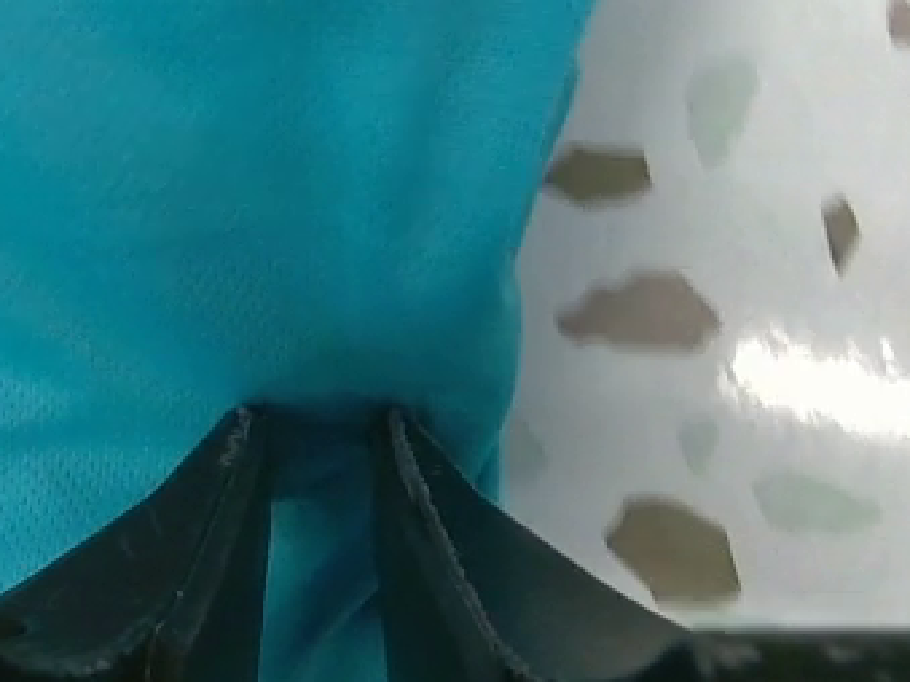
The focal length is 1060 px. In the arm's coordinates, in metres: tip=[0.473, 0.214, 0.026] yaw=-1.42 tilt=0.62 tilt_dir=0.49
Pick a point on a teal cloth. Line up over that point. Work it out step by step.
Teal cloth: at (4, 60)
Where the gripper would land: (317, 433)
Gap right in the picture ≈ -0.044 m
Gap up in the picture ≈ 0.050 m
Picture right, in the arm's axes = (cos(yaw), sin(yaw)) = (cos(-1.42), sin(-1.42)) = (0.150, -0.989)
Picture up, in the arm's axes = (-sin(yaw), cos(yaw)) = (0.989, 0.150)
Move = gap right × picture right + gap up × picture up = -0.044 × (0.150, -0.989) + 0.050 × (0.989, 0.150) = (0.043, 0.051) m
New position = tip + move = (0.473, 0.214) + (0.043, 0.051) = (0.516, 0.265) m
Distance to move = √(0.043² + 0.051²) = 0.067 m
Lined up already (within 0.02 m)? 0.067 ≥ 0.02, so no
